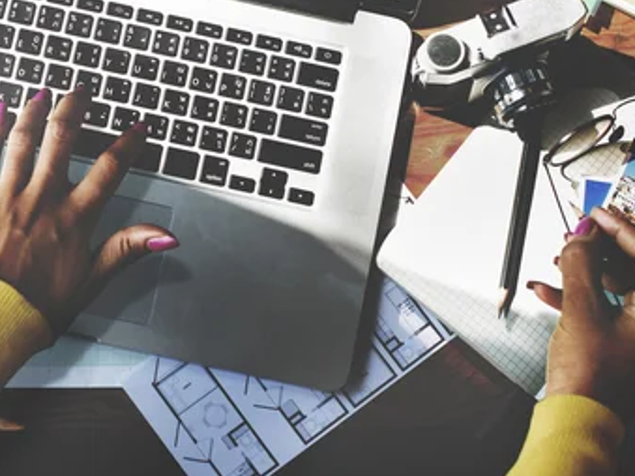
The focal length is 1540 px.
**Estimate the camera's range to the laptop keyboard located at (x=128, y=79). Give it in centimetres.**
About 92.2cm.

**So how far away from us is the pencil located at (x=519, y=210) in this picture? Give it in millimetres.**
About 913mm.

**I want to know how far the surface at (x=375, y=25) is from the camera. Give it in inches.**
About 36.6in.

